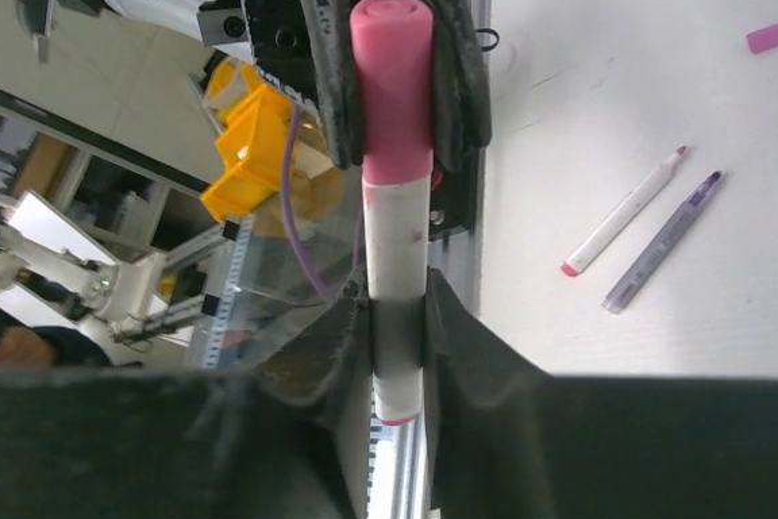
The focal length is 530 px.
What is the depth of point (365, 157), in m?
0.090
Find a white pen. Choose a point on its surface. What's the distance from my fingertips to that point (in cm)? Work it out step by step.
Where the fingertips would meet: at (399, 278), depth: about 14.9 cm
White pen: at (662, 175), depth: about 33.3 cm
Ahead = object depth - fingertip depth = 33.3 - 14.9 = 18.4 cm
Right of the fingertips: about 16.6 cm
Down from the fingertips: about -4.4 cm
Straight-line distance = sqrt(ahead^2 + right^2 + down^2) = sqrt(18.4^2 + 16.6^2 + (-4.4)^2) = 25.2 cm
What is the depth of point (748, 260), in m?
0.284
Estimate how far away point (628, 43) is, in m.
0.406
